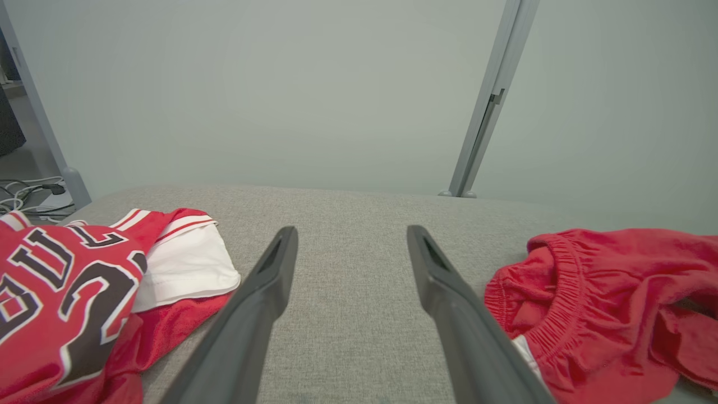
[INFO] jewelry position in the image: no jewelry in view
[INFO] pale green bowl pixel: not found
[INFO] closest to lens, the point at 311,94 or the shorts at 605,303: the shorts at 605,303
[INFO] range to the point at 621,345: 6.4 inches
